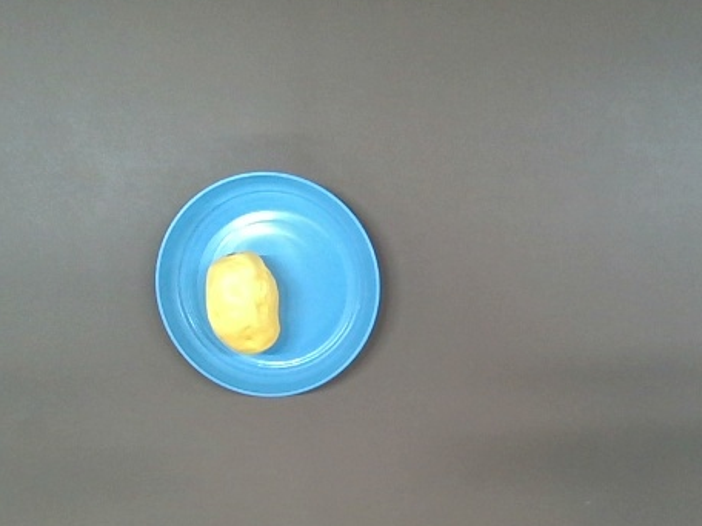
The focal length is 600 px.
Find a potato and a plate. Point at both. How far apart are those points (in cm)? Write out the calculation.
Potato: at (244, 303), depth: about 50.4 cm
Plate: at (331, 285), depth: about 54.0 cm
Gap across the image: about 7.4 cm
Depth gap = 54.0 - 50.4 = 3.6 cm
Distance = sqrt(gap across the image^2 + depth gap^2) = sqrt(7.4^2 + 3.6^2) = 8.2 cm
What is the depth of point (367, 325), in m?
0.534
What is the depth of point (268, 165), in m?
0.531
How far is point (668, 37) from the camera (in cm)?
50.6
